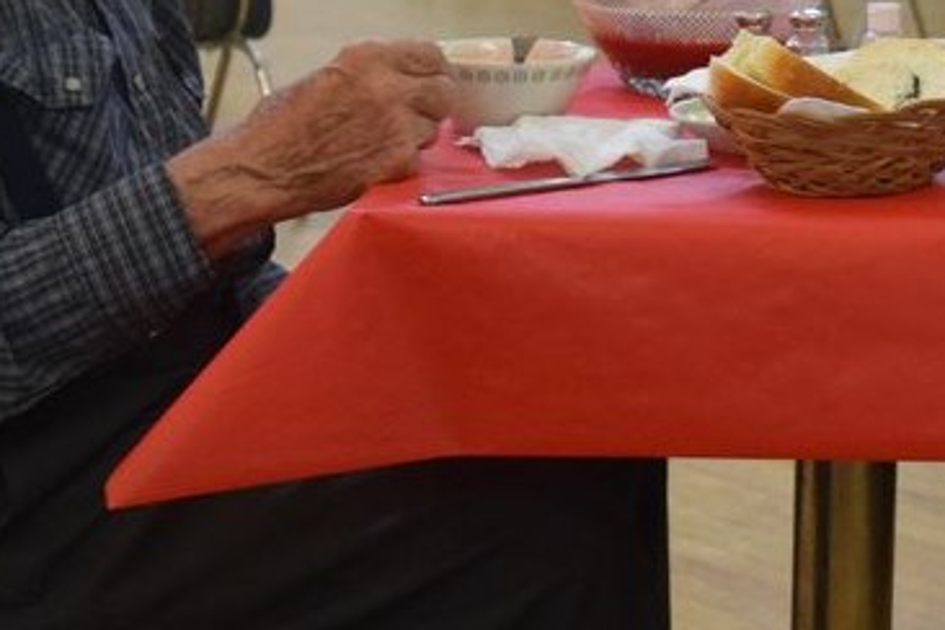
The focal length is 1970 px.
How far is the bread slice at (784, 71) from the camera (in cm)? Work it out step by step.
Edge pixels: (710, 81), (878, 104)
Real size ~ 11.0 cm
Size in the image = sqrt((878 - 710)**2 + (104 - 81)**2) = 170 px
Depth = focal length * real size / size in the image = 1970 * 11.0 / 170 = 127.5 cm
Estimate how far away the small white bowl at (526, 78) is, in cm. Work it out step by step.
Edge pixels: (449, 77), (596, 56)
Real size ~ 11.5 cm
Size in the image = sqrt((596 - 449)**2 + (77 - 56)**2) = 148 px
Depth = focal length * real size / size in the image = 1970 * 11.5 / 148 = 153.1 cm
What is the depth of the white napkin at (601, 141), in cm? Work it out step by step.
Edge pixels: (467, 143), (708, 151)
Real size ~ 16.9 cm
Size in the image = sqrt((708 - 467)**2 + (151 - 143)**2) = 241 px
Depth = focal length * real size / size in the image = 1970 * 16.9 / 241 = 138.1 cm
